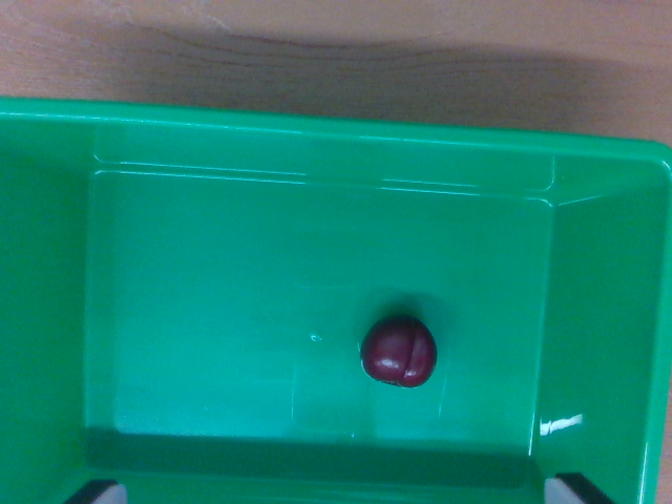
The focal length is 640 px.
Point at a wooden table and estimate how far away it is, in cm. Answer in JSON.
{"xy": [315, 53], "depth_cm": 46.2}
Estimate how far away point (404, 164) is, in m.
0.41
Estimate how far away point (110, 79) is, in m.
0.46
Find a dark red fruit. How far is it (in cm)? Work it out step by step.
Pixel: (399, 352)
Endpoints: (360, 351), (436, 351)
Apparent size = 436 - 360 = 76 px
Real size ~ 5.3 cm
Depth = focal length * real size / apparent size = 640 * 5.3 / 76 = 44.6 cm
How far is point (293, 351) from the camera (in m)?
0.48
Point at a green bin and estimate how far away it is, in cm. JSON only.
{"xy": [315, 142], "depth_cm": 35.4}
